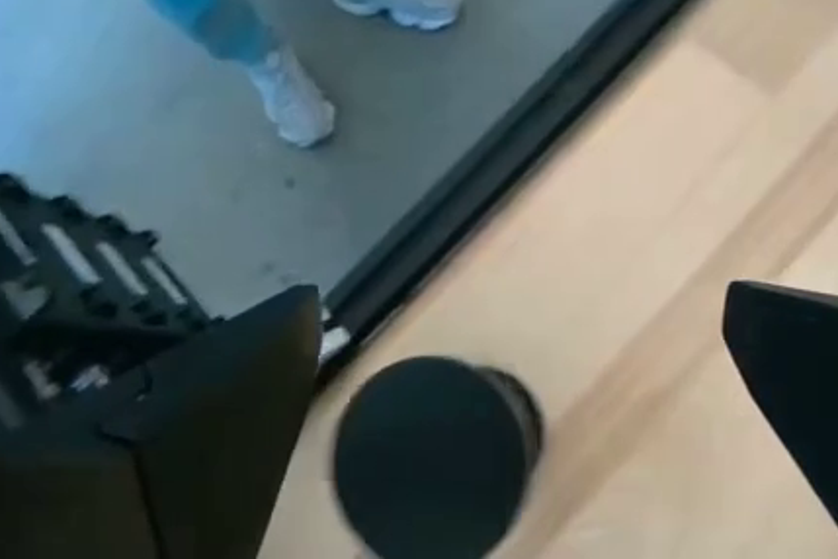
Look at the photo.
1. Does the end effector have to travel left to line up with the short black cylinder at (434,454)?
yes
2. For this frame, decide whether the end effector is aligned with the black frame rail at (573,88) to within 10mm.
no
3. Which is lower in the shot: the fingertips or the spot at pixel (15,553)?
the spot at pixel (15,553)
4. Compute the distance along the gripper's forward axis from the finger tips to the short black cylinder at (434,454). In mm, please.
around 15mm
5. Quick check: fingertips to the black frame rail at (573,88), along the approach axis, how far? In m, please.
around 0.171m
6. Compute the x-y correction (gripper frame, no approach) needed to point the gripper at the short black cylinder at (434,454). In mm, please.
left by 19mm / down by 44mm
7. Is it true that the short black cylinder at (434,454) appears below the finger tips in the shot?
yes
